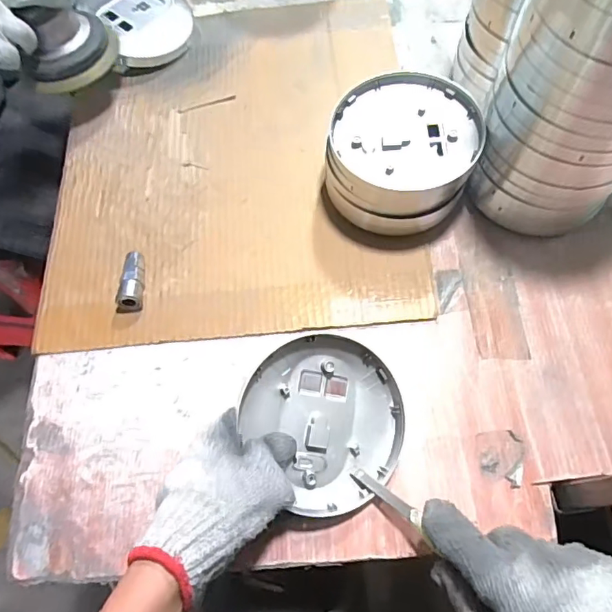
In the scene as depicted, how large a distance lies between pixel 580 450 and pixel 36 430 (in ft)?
1.502

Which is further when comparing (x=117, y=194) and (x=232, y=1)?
(x=232, y=1)

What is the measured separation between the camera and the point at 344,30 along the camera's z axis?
0.607 meters

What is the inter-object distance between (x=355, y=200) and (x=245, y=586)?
1.255ft

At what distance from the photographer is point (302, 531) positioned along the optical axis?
1.291 ft

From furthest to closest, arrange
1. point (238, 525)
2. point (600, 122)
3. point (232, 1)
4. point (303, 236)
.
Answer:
point (232, 1)
point (303, 236)
point (600, 122)
point (238, 525)

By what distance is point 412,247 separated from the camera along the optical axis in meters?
0.487

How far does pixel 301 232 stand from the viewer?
1.628 ft

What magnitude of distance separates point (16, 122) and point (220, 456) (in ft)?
1.864

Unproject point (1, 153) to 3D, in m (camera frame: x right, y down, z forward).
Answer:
(-0.385, -0.193, 0.631)

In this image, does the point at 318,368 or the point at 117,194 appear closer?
the point at 318,368

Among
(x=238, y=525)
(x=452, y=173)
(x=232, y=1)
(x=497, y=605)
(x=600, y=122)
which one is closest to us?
(x=497, y=605)

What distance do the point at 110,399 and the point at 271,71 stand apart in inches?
15.94

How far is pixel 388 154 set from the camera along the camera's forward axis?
0.455m

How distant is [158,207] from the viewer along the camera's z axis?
51.5 cm

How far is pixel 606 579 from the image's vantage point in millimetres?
292

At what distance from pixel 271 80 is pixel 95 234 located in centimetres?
26.6

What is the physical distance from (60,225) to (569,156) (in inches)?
18.82

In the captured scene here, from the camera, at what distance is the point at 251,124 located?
0.548 m

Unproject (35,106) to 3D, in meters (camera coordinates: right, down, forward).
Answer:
(-0.370, -0.273, 0.681)

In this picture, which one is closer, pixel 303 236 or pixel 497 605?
pixel 497 605

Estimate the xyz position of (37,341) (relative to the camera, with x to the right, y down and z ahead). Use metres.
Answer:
(-0.248, 0.033, 0.462)

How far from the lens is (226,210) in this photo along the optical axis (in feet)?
1.665
